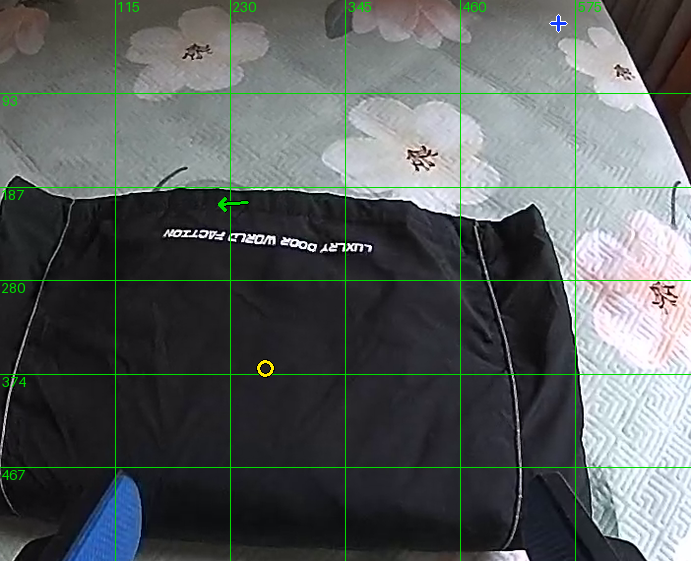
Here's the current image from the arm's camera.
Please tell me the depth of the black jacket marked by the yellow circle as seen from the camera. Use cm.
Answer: 44 cm
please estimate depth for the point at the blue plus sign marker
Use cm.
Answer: 86 cm
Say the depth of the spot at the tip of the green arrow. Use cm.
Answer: 52 cm
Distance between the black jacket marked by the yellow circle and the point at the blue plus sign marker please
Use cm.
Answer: 75 cm
